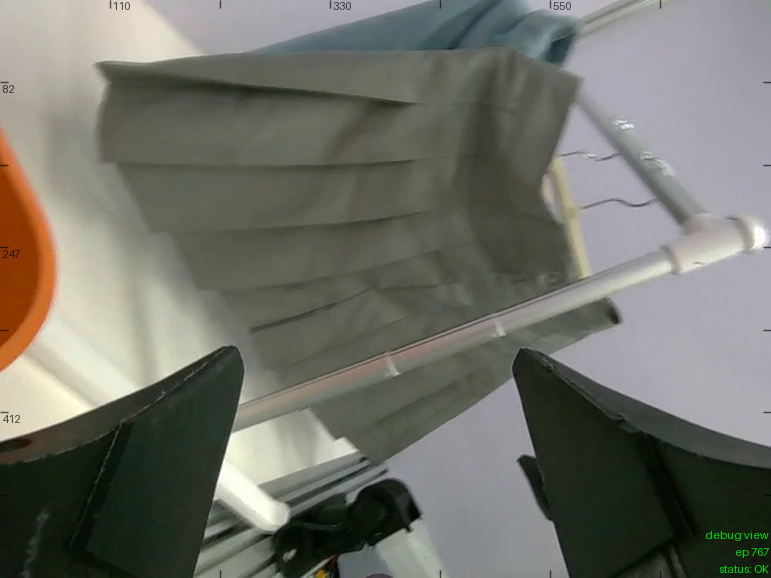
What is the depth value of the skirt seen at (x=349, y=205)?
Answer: 41.4 centimeters
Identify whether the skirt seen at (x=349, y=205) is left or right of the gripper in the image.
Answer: Left
